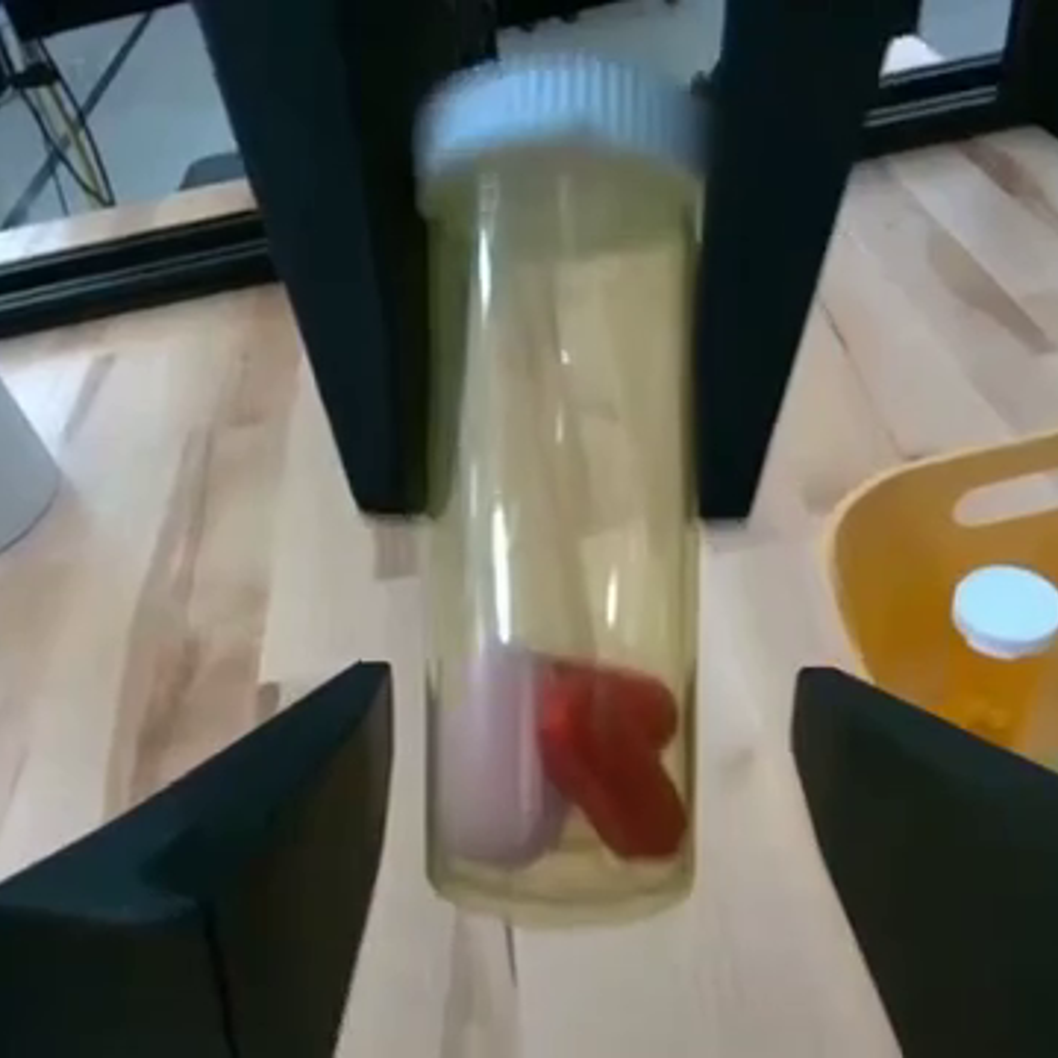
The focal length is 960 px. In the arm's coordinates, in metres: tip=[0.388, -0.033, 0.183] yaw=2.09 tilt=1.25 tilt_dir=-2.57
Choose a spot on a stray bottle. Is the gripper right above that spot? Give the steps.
Stray bottle: at (556, 133)
Where the gripper would land: (599, 703)
Offset right in the picture ≈ 0.004 m
Offset up in the picture ≈ -0.002 m
Picture right, in the arm's axes = (cos(yaw), sin(yaw)) = (cos(2.09), sin(2.09)) = (-0.496, 0.868)
Picture up, in the arm's axes = (-sin(yaw), cos(yaw)) = (-0.868, -0.496)
Move = offset right * picture right + offset up * picture up = 0.004 * (-0.496, 0.868) + (-0.002) * (-0.868, -0.496) = (0.000, 0.004) m
Goal = tip + move = (0.388, -0.033) + (0.000, 0.004) = (0.388, -0.029) m
Length of the move = sqrt(0.000^2 + 0.004^2) = 0.004 m
Lined up (within 0.02 m)? 0.004 < 0.02, so yes
